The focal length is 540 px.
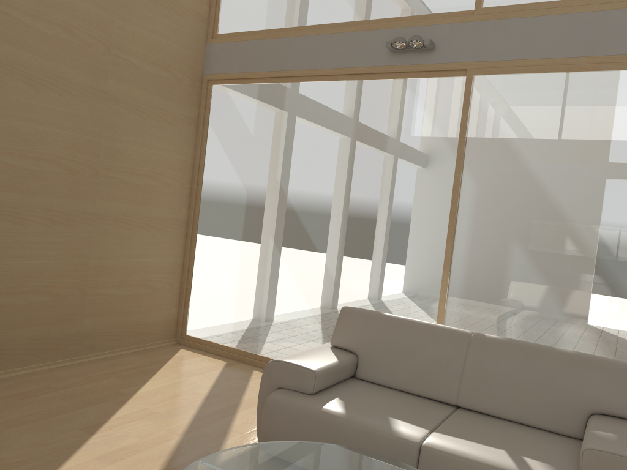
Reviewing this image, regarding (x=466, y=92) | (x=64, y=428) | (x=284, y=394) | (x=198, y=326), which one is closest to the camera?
(x=284, y=394)

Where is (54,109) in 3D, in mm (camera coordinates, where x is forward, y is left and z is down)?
(4079, 1948, -941)

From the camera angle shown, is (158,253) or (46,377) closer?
(46,377)

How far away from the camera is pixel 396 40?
4.17 meters

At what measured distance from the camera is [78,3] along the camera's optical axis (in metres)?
4.15

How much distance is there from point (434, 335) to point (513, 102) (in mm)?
1816

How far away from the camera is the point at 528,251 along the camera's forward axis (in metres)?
3.82

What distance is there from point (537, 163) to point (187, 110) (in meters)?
3.22

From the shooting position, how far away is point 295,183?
484 centimetres

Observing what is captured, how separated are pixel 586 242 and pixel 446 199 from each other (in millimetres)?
1018

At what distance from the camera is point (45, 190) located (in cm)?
409

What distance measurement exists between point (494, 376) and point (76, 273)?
3270 millimetres

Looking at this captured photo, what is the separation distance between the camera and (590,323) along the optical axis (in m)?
3.61

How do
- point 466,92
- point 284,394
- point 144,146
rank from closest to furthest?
point 284,394, point 466,92, point 144,146

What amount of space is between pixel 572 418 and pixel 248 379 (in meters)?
2.58

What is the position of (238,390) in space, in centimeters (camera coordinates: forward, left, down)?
(425, 59, 122)

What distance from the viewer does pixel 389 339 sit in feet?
11.2

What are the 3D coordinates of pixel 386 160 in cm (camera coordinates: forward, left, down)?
(441, -59, -60)

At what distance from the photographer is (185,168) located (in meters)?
5.32

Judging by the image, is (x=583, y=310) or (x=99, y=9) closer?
(x=583, y=310)

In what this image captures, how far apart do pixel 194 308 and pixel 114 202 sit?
4.45 ft

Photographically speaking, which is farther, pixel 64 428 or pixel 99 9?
pixel 99 9

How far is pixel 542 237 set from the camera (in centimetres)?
378
